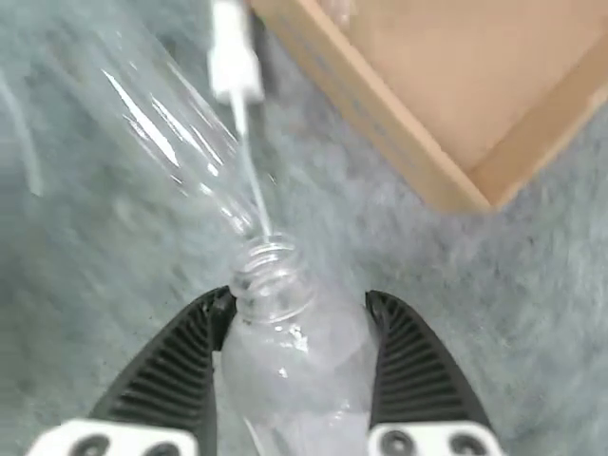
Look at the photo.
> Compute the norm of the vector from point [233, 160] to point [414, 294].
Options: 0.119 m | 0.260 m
0.119 m
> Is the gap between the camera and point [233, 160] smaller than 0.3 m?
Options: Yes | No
Yes
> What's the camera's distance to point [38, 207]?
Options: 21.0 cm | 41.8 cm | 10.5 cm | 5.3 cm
21.0 cm
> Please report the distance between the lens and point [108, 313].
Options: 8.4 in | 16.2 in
8.4 in
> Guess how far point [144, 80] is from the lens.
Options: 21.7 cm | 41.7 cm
21.7 cm
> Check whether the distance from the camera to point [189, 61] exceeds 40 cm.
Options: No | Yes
No
